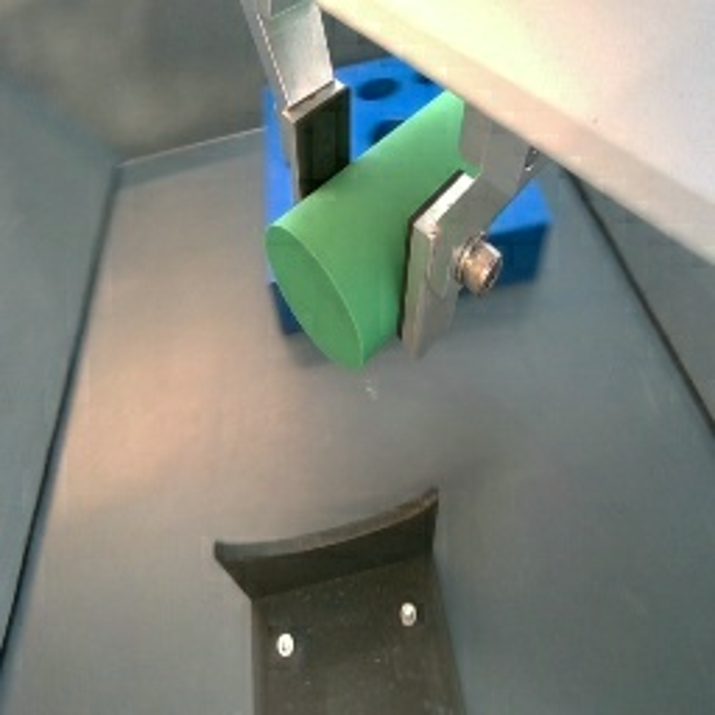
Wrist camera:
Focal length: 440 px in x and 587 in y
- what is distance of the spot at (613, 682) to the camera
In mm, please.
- Seen from the camera, the spot at (613, 682) lies at a depth of 246 millimetres.
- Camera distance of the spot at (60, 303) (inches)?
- Relative to the camera, the spot at (60, 303) sits at a depth of 15.9 inches.
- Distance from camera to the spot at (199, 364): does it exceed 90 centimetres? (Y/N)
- N
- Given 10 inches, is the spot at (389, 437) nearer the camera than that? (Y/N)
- N
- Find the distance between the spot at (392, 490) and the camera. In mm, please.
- Seen from the camera, the spot at (392, 490) lies at a depth of 311 millimetres.
